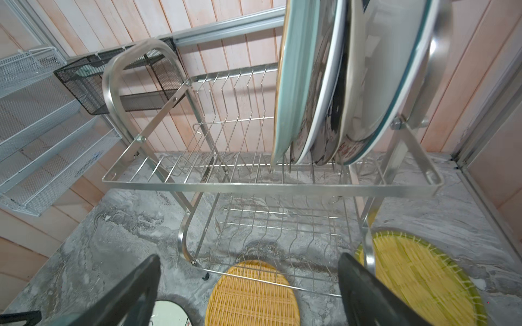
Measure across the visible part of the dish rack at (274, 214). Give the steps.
True size: about 30.5 cm
Edges: (105, 175), (429, 158)
Size in pixels = sqrt((429 - 105)^2 + (175 - 158)^2) = 324 px
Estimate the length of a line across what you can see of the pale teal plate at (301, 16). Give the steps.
True size: about 2.5 cm
Edges: (277, 80), (309, 84)
Size in pixels = sqrt((309 - 277)^2 + (84 - 80)^2) = 32 px
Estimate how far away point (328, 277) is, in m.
0.368
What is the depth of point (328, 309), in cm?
33.6
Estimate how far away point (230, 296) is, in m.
0.372
